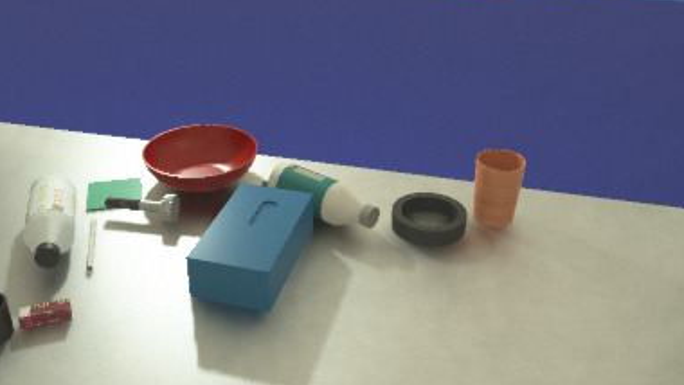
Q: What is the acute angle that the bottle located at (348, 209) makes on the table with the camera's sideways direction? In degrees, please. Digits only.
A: 36
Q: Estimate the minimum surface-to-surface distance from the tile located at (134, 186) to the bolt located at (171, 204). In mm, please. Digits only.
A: 12
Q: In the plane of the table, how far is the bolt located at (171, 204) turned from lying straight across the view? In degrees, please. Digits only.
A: 8
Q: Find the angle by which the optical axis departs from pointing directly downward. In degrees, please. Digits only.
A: 60
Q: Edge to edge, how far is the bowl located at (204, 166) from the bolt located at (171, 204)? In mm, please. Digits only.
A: 23
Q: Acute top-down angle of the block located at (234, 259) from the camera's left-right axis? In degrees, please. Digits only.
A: 76
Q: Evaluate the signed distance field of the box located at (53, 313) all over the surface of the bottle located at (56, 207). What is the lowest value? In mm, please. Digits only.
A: 69
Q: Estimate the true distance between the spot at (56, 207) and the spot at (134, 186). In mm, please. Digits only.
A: 174
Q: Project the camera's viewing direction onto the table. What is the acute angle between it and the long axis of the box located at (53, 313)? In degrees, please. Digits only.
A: 68
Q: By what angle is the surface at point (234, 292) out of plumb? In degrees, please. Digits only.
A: 0
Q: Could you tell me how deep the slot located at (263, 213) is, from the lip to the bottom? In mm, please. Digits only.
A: 4
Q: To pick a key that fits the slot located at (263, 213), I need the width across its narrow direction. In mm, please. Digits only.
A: 22
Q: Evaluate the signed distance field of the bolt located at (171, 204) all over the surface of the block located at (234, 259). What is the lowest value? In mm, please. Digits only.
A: 86
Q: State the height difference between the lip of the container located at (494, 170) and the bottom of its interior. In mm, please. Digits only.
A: 86
